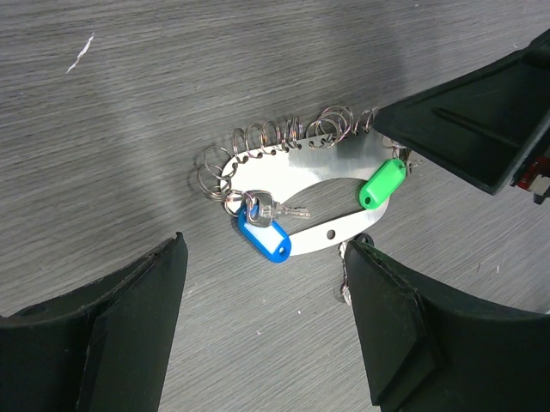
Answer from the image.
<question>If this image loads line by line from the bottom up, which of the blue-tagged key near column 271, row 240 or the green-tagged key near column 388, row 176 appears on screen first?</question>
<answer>the blue-tagged key</answer>
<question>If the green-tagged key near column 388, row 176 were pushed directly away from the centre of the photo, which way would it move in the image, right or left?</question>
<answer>right</answer>
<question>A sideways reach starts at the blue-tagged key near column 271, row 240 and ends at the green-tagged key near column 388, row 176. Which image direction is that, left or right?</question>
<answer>right</answer>
